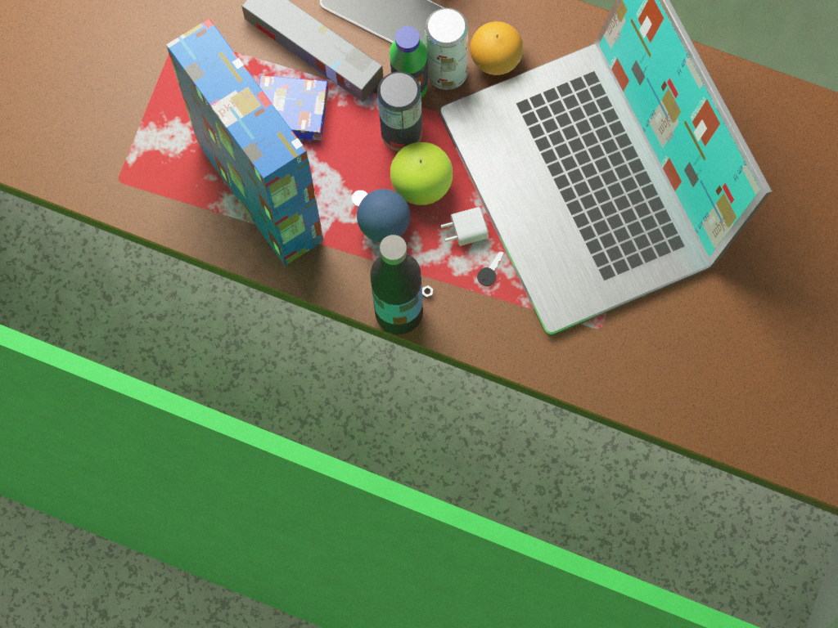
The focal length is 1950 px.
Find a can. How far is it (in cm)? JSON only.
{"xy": [399, 109], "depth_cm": 236.4}
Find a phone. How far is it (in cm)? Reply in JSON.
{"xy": [383, 15], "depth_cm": 254.2}
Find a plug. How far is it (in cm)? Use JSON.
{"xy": [467, 226], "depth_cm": 243.2}
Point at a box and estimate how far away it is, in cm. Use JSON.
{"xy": [247, 141], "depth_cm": 218.4}
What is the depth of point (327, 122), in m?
2.504
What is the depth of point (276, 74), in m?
2.527
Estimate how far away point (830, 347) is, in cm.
239.7
